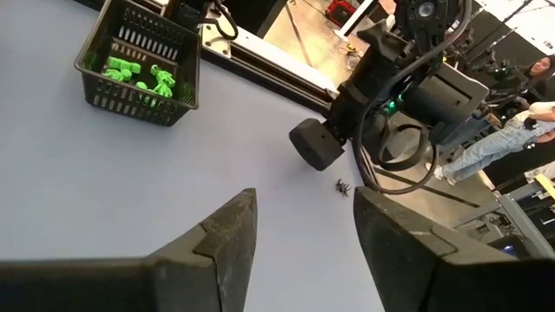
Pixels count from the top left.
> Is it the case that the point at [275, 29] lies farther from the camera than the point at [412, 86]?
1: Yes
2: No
1
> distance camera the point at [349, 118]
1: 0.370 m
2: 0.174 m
1
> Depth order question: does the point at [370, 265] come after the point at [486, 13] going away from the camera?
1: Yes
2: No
2
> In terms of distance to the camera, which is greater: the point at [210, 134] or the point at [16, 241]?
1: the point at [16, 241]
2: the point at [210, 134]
2
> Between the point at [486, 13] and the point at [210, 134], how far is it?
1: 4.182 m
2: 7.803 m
1
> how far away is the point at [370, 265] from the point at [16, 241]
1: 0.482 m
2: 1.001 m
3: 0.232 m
3
